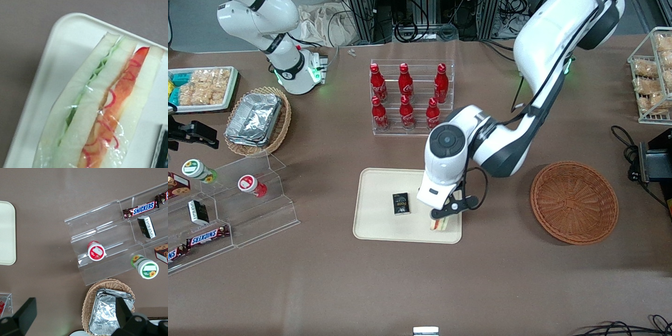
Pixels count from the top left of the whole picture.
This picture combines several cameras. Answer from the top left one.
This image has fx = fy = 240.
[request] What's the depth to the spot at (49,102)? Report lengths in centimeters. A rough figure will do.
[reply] 32 centimeters
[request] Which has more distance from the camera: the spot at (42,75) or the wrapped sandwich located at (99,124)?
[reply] The spot at (42,75)
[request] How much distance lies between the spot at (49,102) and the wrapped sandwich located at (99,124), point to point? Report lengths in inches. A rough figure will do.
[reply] 8 inches
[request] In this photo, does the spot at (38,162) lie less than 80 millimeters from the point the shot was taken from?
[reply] Nope
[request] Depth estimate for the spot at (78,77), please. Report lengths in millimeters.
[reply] 137 millimeters
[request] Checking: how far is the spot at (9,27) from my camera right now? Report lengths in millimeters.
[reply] 315 millimeters
